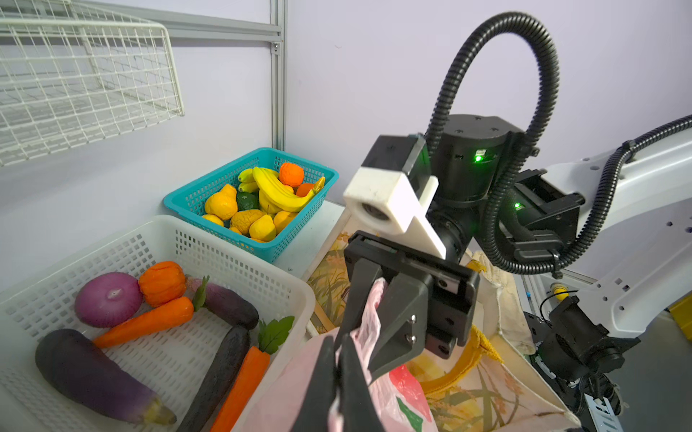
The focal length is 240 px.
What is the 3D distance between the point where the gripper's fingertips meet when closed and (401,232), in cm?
6.5

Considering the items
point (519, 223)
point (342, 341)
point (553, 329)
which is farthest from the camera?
point (553, 329)

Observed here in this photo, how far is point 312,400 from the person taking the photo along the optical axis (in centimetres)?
6.5

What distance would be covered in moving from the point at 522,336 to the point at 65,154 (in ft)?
2.651

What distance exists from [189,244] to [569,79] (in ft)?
2.605

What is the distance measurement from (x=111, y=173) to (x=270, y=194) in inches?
10.96

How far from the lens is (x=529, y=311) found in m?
0.547

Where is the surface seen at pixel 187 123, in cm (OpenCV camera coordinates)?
(-30.6, -16.9, 49.0)

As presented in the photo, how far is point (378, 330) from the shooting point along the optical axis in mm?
146

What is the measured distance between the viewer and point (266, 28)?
1.846ft

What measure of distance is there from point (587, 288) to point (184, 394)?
2.007 ft

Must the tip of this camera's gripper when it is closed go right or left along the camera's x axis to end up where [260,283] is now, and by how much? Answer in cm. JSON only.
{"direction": "left", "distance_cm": 13.1}

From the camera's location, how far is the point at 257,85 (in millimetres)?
638

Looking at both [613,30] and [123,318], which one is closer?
[123,318]

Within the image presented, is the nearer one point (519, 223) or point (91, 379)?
point (519, 223)

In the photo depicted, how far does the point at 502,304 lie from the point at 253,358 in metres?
0.523

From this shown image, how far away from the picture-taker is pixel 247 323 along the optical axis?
1.285ft

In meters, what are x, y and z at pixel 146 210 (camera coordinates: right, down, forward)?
(-0.370, -0.004, 0.466)

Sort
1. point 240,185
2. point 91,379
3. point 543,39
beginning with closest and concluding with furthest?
point 543,39 < point 91,379 < point 240,185

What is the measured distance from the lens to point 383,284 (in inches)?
6.57

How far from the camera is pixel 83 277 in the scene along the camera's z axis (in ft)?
1.191

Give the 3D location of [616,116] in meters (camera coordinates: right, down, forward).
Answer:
(0.553, -0.180, 0.484)

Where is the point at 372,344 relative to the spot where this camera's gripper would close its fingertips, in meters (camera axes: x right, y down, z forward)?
(0.020, 0.022, 0.051)

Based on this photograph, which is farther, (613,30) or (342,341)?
(613,30)

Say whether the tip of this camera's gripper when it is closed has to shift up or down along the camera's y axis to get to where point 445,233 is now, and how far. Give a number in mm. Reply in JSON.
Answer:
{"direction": "up", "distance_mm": 35}

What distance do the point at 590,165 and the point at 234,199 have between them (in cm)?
60.2

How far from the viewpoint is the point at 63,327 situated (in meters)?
0.349
